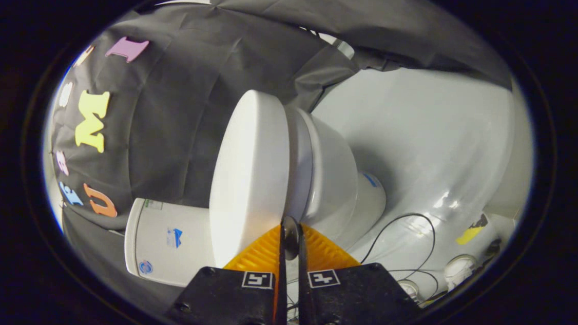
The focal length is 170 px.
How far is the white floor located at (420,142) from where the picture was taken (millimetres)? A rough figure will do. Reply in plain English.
Measured from the camera, the white floor located at (420,142) is 406 mm away.
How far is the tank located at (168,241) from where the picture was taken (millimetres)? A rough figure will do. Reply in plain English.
Measured from the camera, the tank located at (168,241) is 334 mm away.
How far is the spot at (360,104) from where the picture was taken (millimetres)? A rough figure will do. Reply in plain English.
Measured from the camera, the spot at (360,104) is 694 mm away.
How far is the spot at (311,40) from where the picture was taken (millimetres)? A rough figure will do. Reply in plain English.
Measured from the camera, the spot at (311,40) is 674 mm away.
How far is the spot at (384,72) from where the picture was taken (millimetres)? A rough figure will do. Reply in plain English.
Measured from the camera, the spot at (384,72) is 585 mm away.
